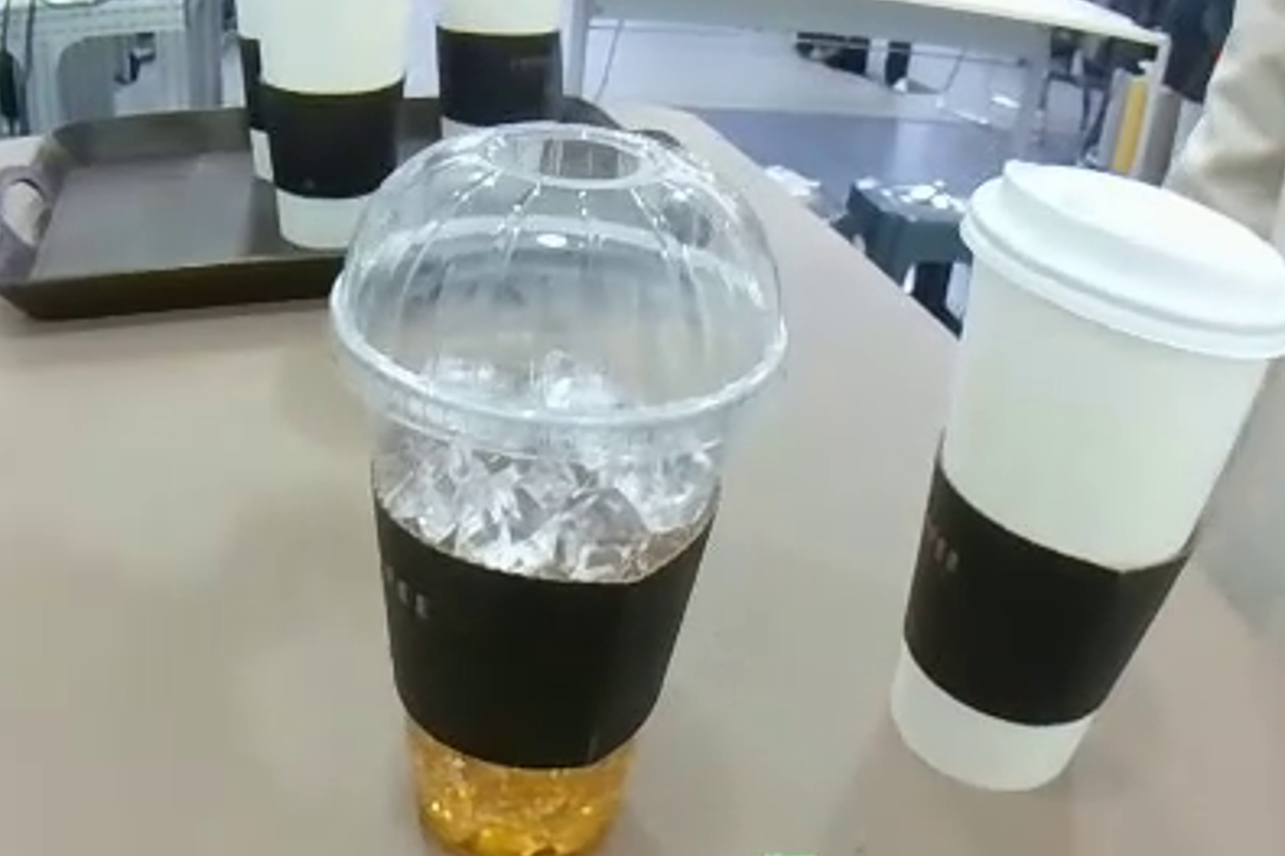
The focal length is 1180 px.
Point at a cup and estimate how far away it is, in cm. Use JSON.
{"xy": [554, 291], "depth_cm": 20.2}
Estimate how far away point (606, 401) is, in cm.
20.8
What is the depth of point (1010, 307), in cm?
25.6
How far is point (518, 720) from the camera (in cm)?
25.4
